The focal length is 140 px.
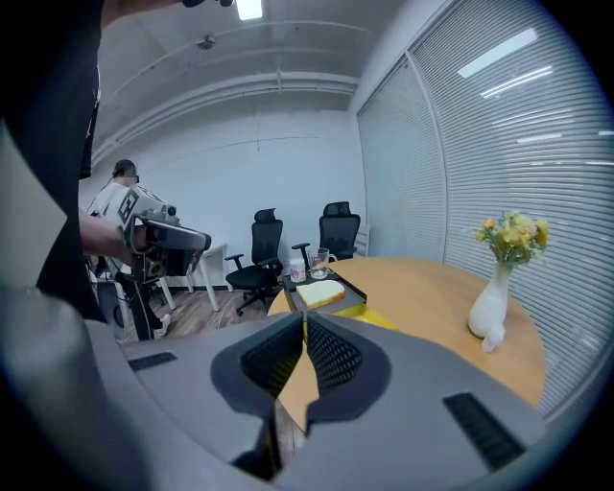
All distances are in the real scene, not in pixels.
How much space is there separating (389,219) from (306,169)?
1.243 m

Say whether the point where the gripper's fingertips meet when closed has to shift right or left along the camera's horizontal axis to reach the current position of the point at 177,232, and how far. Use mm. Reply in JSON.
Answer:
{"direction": "left", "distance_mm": 172}

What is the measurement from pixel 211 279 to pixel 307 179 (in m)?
2.068

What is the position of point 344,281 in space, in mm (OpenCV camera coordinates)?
(130, 141, 492)

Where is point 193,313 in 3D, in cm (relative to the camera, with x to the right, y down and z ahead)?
(-145.4, 90.7, 143.8)

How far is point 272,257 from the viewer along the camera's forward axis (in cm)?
150.5

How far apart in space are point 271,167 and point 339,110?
4.583 feet

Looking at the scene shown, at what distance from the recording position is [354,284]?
61.4 cm

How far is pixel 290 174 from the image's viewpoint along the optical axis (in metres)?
1.839

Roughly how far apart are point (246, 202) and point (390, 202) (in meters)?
1.768

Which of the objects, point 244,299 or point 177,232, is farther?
point 244,299

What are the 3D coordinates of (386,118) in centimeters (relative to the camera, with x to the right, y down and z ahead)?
(77.4, -122.5, 107.0)

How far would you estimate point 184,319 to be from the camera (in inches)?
51.04

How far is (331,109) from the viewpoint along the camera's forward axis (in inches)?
68.13

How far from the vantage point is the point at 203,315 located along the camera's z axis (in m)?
1.427

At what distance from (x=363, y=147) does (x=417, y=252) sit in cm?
146.4

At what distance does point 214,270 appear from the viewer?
6.379ft

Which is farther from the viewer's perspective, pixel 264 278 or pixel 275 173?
pixel 275 173

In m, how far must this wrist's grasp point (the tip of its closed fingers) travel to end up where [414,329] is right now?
0.414

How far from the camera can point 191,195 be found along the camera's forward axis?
5.754ft

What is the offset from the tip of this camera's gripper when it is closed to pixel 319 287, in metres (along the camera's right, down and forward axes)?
(0.045, 0.093, 0.343)

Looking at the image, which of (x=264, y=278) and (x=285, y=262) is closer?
(x=264, y=278)

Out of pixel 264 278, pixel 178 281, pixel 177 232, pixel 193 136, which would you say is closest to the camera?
pixel 177 232

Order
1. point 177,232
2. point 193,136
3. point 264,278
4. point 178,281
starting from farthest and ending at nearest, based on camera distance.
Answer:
1. point 178,281
2. point 193,136
3. point 264,278
4. point 177,232

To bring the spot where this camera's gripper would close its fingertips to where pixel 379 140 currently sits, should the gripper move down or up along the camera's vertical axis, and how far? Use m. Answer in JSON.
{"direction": "up", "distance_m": 1.137}

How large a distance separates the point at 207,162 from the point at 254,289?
1910 mm

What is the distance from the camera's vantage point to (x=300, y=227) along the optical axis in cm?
196.3
